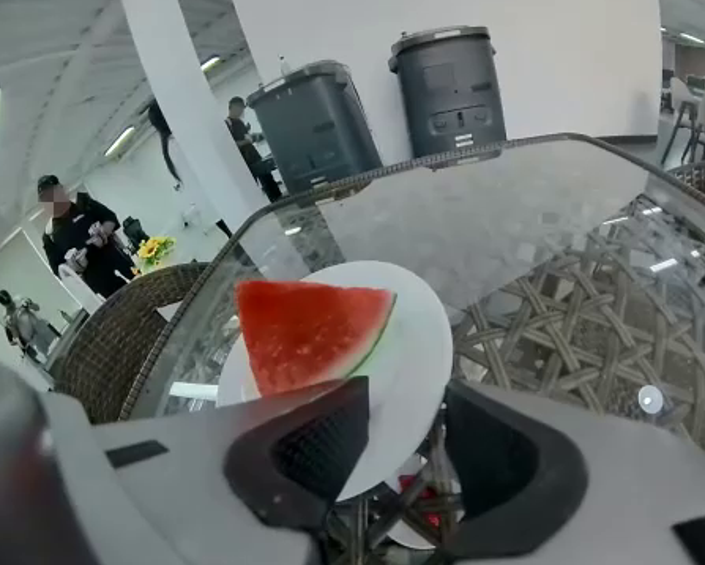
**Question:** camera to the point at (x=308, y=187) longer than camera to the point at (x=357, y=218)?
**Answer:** yep

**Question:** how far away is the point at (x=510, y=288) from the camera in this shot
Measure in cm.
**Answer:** 14.4 cm

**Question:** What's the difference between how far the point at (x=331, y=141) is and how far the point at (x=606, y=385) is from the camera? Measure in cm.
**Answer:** 111.6 cm

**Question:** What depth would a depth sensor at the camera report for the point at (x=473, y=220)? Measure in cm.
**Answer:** 20.8 cm

